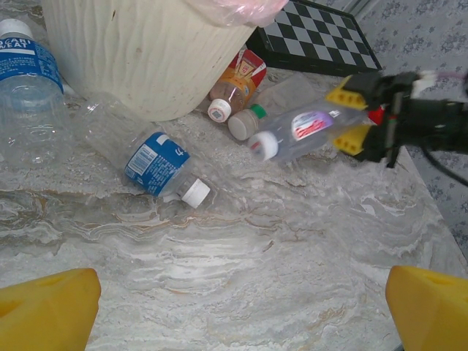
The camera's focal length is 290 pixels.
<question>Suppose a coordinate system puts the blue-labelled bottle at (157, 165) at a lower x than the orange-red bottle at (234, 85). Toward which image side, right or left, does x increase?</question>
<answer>Right.</answer>
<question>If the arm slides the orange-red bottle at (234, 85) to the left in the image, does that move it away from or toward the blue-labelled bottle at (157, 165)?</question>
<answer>Toward.</answer>
